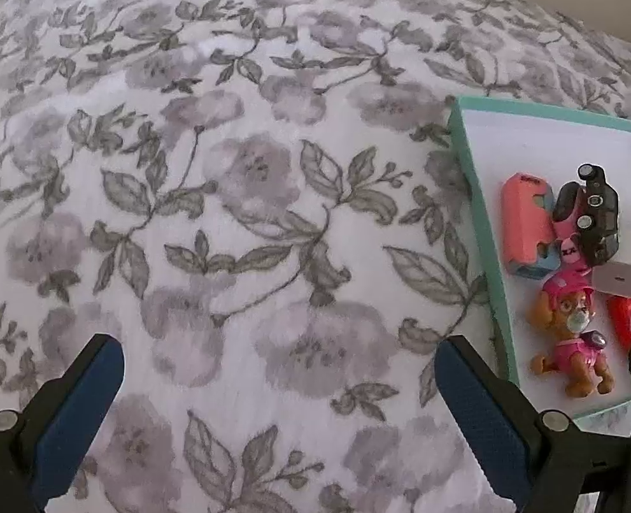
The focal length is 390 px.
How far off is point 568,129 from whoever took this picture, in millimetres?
283 millimetres or so.
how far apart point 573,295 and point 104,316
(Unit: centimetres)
28.6 centimetres
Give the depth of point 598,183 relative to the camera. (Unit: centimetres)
Estimated at 20.6 centimetres.
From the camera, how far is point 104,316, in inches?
8.5 inches or so.
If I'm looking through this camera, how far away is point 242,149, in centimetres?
Its depth is about 27.1 centimetres.
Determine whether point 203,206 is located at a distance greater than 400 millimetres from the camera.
no
